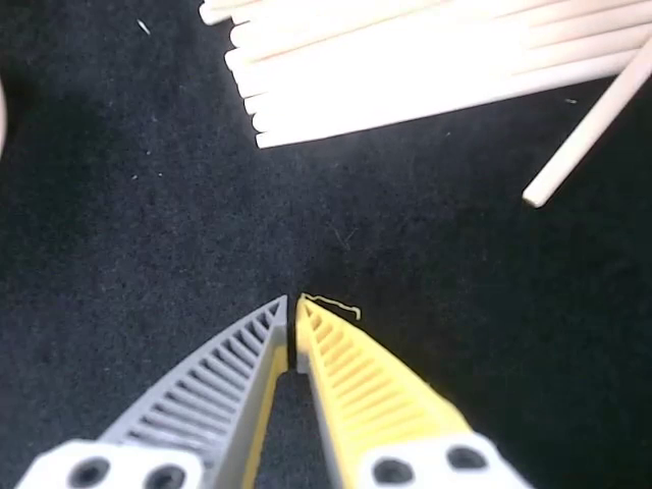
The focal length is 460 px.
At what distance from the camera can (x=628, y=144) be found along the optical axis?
0.399ft

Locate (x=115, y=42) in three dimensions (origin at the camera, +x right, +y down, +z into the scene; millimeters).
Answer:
(-60, -60, 141)

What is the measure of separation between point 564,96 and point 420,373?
8.4cm

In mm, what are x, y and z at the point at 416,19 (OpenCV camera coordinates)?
(27, -58, 124)

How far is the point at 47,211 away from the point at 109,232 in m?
0.021

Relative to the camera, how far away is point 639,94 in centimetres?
12.2

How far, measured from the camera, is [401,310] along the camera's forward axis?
0.127 m

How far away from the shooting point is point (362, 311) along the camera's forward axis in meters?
0.129

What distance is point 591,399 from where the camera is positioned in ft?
0.394

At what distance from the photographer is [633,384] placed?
119 millimetres

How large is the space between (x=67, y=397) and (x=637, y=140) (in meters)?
0.175

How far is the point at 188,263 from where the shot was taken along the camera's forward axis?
13.6 cm

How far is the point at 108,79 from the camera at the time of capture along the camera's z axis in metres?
0.141

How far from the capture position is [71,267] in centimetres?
14.0

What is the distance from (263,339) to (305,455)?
4.2 centimetres

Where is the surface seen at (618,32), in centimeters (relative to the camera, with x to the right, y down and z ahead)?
(7.9, -5.4, 12.0)

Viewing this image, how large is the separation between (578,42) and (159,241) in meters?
0.127

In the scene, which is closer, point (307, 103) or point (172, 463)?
point (172, 463)

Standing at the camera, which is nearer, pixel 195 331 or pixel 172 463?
pixel 172 463

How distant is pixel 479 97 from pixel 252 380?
0.093 meters

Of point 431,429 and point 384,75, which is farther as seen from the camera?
point 384,75
